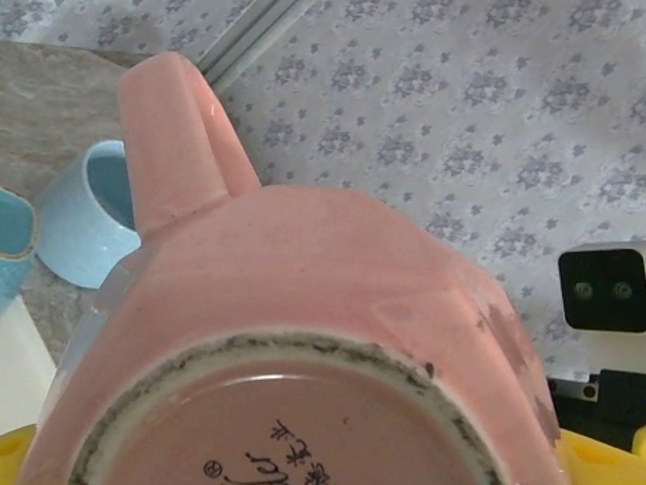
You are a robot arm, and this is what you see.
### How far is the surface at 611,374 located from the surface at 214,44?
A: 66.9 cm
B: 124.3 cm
A

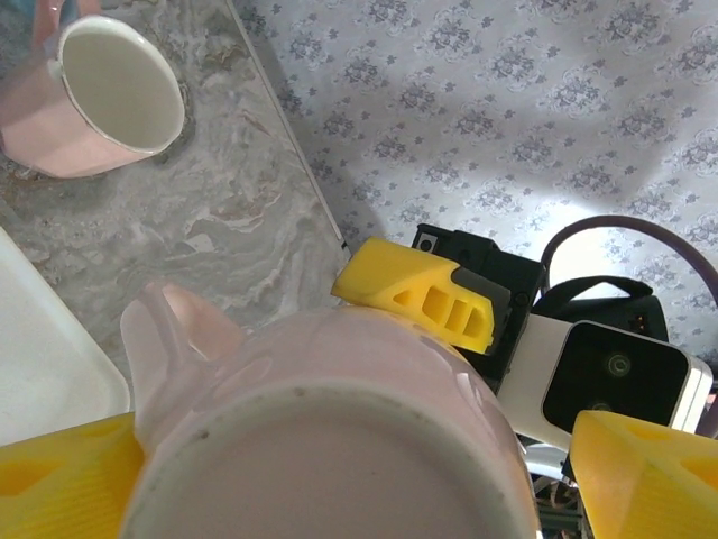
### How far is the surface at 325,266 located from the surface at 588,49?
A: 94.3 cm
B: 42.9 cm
B

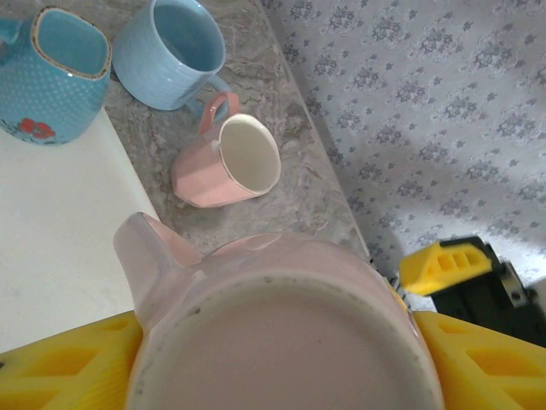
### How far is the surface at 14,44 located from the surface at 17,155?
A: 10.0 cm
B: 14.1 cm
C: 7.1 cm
A

